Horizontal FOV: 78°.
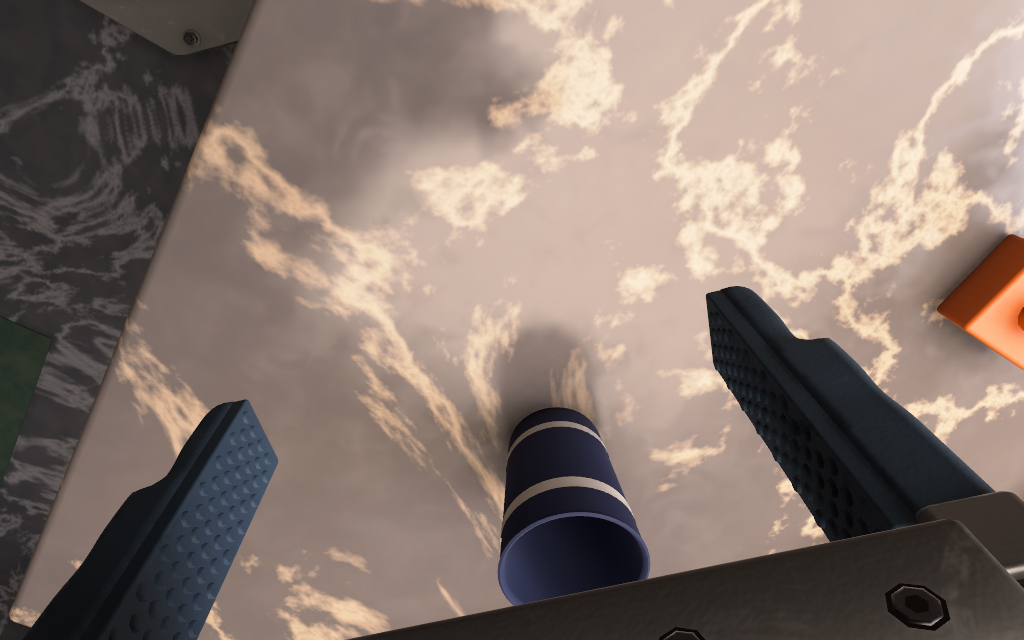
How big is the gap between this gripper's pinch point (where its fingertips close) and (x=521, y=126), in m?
0.225

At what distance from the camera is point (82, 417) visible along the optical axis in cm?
125.5

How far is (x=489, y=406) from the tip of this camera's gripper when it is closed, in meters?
0.272

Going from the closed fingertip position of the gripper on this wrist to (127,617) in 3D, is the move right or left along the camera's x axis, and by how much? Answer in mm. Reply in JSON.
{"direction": "left", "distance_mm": 53}

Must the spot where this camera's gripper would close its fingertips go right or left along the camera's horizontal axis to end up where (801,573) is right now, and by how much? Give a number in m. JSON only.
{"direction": "right", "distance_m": 0.035}

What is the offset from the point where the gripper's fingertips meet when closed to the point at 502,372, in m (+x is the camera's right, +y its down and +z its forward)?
(0.001, 0.019, 0.257)

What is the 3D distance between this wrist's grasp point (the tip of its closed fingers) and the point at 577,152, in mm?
229

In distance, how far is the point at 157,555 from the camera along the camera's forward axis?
0.110m

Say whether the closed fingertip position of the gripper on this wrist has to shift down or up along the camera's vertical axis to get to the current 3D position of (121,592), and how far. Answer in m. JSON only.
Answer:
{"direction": "down", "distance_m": 0.029}

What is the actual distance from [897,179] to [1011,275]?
86mm

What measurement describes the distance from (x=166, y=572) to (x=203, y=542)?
0.48 inches

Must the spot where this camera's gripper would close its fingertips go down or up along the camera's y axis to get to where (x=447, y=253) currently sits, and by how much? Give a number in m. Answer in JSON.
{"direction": "up", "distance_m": 0.054}

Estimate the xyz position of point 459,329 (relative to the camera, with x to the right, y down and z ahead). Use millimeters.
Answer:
(-33, 6, 396)

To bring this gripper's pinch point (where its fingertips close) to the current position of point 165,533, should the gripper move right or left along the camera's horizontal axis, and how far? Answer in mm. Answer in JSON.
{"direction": "left", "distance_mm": 55}

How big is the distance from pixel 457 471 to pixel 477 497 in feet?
0.090

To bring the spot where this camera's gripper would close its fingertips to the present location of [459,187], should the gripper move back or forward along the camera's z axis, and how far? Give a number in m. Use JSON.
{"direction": "forward", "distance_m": 0.203}

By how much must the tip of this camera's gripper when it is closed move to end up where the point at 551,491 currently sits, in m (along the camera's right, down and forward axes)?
(0.029, 0.078, 0.187)

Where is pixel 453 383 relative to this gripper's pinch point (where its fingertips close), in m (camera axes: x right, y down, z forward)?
(-0.031, 0.027, 0.259)

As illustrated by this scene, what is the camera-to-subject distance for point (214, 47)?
3.085ft

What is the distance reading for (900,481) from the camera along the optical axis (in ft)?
0.274
